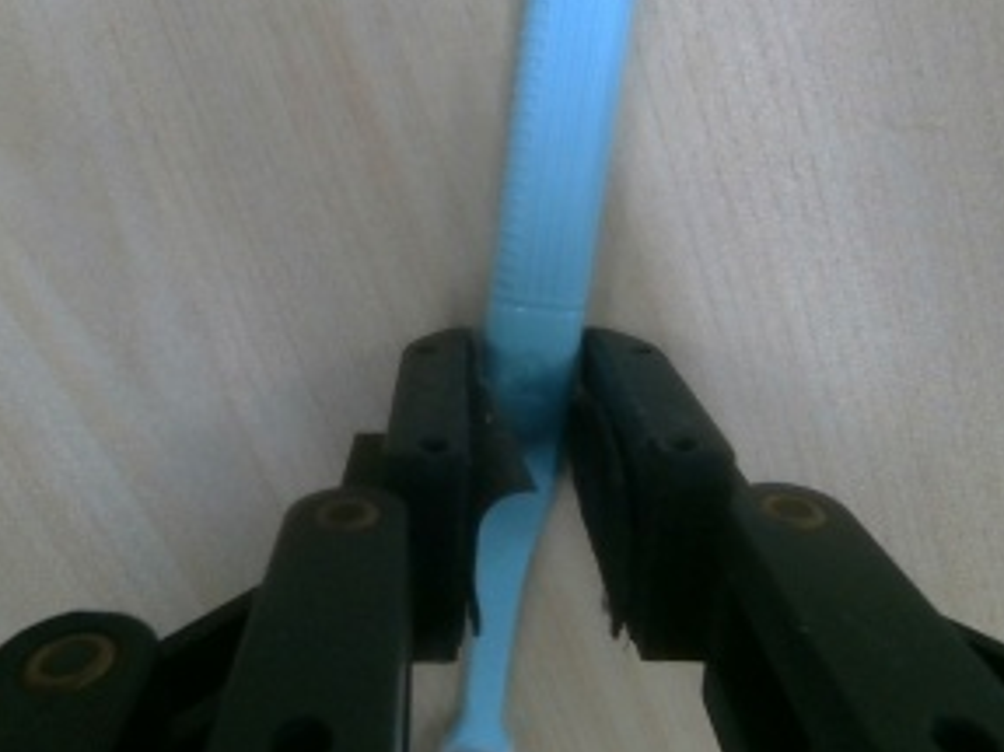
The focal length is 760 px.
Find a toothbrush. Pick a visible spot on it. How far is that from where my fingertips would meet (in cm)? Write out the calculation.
Where the fingertips would meet: at (517, 383), depth ~ 11.2 cm
Toothbrush: at (575, 180), depth ~ 8.5 cm
Ahead = object depth - fingertip depth = 8.5 - 11.2 = -2.7 cm
Right of the fingertips ~ 0.4 cm
Down from the fingertips ~ -2.4 cm
Distance = sqrt(ahead**2 + right**2 + down**2) = sqrt((-2.7)**2 + 0.4**2 + (-2.4)**2) = 3.6 cm
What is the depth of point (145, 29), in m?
0.098
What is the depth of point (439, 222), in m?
0.105
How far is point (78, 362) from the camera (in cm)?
11.4
